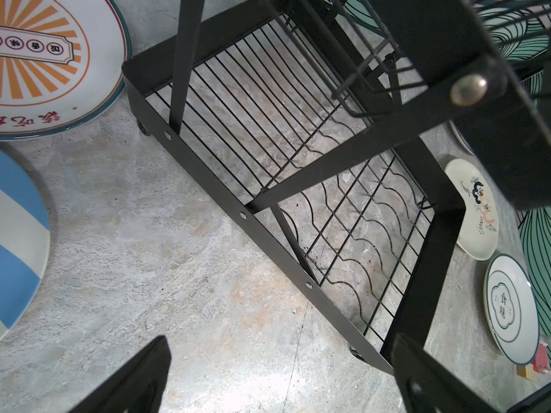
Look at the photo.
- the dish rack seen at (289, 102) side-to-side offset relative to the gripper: right 1.6 cm
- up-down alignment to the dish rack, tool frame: up 7.0 cm
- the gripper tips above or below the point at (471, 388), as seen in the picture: above
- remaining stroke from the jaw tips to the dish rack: 30.8 cm
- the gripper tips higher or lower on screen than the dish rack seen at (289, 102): lower
